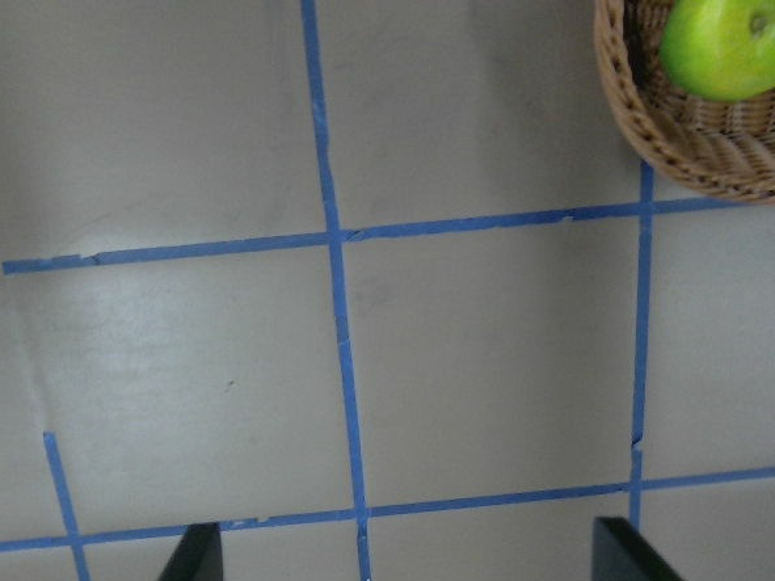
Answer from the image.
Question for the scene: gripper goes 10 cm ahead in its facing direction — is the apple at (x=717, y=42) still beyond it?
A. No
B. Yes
B.

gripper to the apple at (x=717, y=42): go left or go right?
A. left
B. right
B.

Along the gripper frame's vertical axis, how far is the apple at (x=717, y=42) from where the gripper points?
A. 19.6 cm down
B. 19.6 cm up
B.

